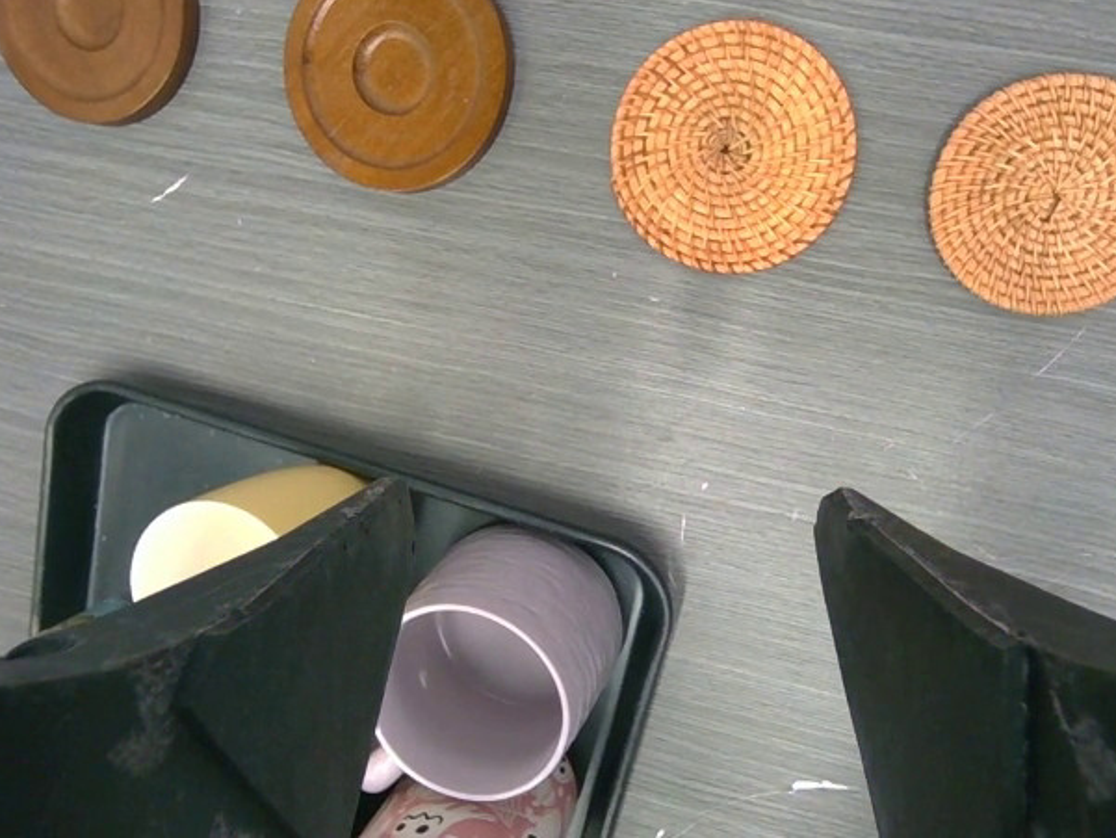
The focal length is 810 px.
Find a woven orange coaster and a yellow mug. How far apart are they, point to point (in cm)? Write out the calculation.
Woven orange coaster: at (1057, 192), depth ≈ 32.9 cm
Yellow mug: at (208, 530), depth ≈ 32.0 cm
Gap in the image plane ≈ 37.2 cm
Depth gap = 32.9 − 32.0 = 0.9 cm
Distance = √(gap in the image plane² + depth gap²) = √(37.2² + 0.9²) = 37.2 cm
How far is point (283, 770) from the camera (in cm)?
9.4
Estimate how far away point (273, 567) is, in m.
0.100
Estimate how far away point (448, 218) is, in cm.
38.4
